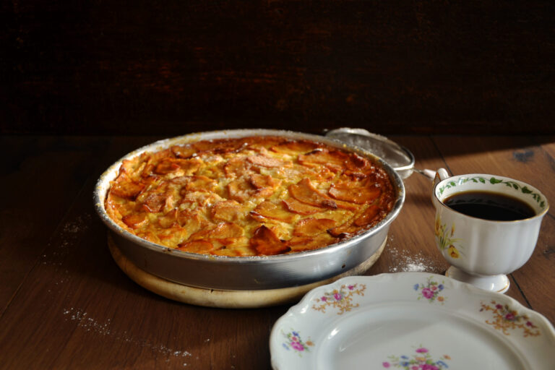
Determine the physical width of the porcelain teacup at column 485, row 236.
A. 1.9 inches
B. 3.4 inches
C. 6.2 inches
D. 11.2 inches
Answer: B. 3.4 inches
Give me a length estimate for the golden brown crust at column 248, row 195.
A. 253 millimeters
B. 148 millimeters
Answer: A. 253 millimeters
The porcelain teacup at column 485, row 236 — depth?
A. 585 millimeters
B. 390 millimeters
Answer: A. 585 millimeters
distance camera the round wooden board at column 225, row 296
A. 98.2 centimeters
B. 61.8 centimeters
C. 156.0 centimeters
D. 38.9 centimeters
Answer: B. 61.8 centimeters
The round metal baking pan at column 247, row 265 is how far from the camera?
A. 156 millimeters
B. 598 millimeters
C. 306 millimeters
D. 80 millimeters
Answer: B. 598 millimeters
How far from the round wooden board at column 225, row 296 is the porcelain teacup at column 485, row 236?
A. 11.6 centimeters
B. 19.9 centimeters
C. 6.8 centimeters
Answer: B. 19.9 centimeters
